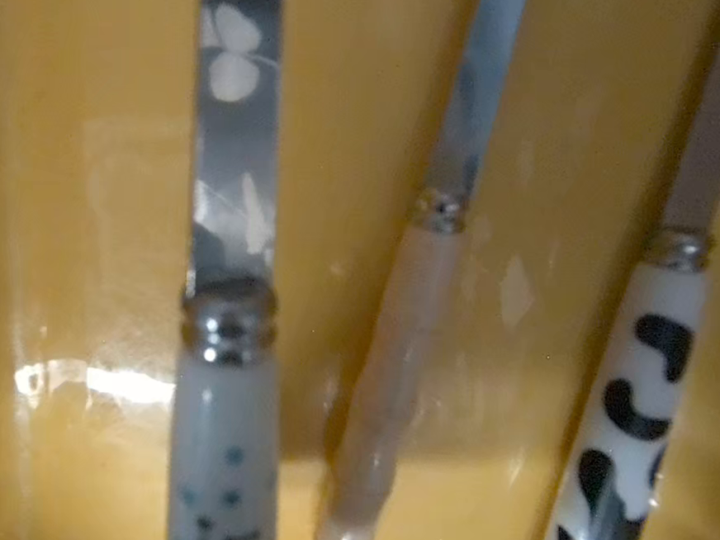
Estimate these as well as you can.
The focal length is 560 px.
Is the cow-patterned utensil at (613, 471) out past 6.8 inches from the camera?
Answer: no
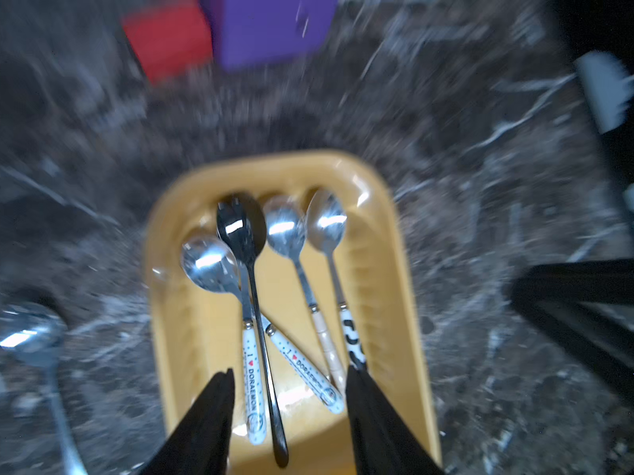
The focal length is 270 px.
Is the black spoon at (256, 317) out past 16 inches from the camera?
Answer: no
